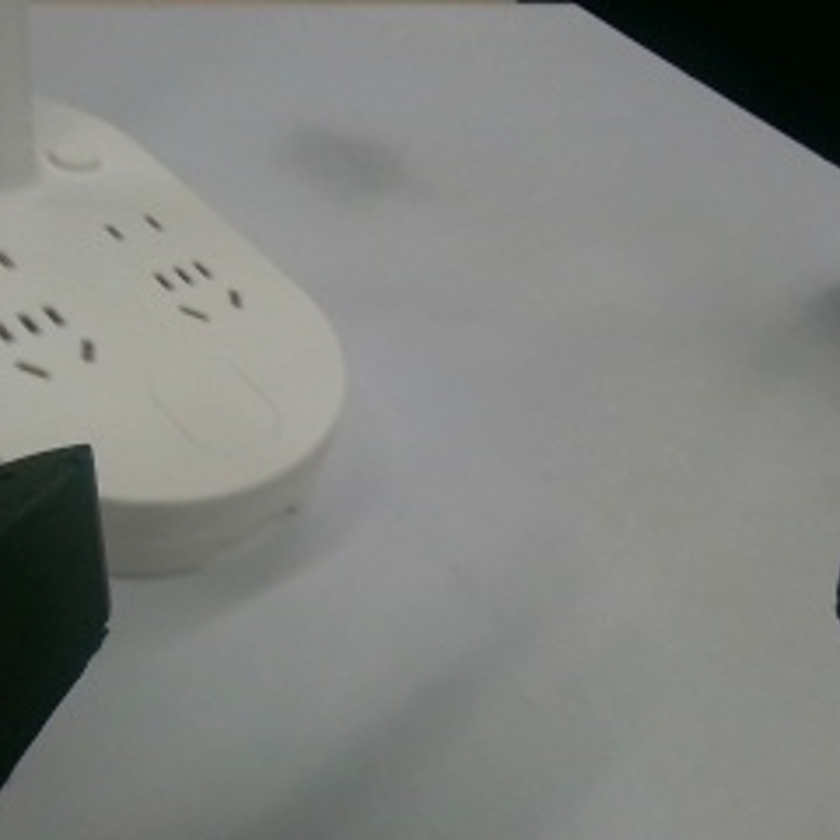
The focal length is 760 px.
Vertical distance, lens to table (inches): 6.6
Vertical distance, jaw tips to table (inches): 3.4
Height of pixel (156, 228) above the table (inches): 1.2
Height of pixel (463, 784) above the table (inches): 0.0
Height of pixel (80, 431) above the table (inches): 1.2
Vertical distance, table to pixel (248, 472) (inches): 1.2
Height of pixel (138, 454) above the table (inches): 1.2
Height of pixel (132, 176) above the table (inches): 1.2
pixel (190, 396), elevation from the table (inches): 1.2
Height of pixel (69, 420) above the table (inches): 1.2
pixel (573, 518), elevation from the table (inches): 0.0
